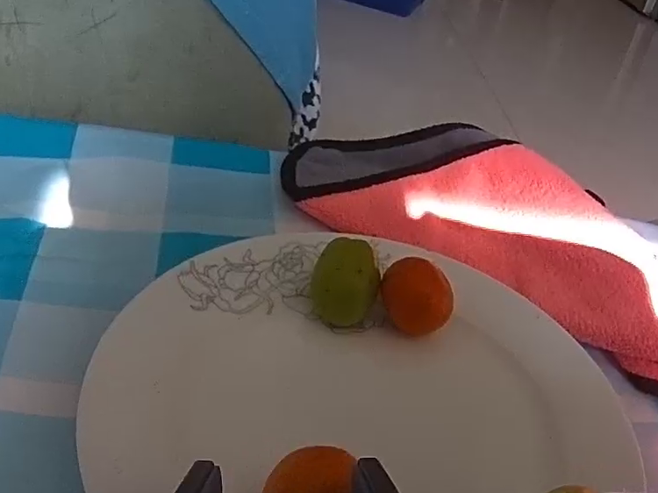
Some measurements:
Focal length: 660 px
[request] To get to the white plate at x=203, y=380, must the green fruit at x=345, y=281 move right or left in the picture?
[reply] left
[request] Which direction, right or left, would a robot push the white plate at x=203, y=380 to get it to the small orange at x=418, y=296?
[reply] right
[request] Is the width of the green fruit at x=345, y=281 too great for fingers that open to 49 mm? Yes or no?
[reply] no
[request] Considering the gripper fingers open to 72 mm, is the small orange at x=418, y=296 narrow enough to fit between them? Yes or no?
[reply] yes
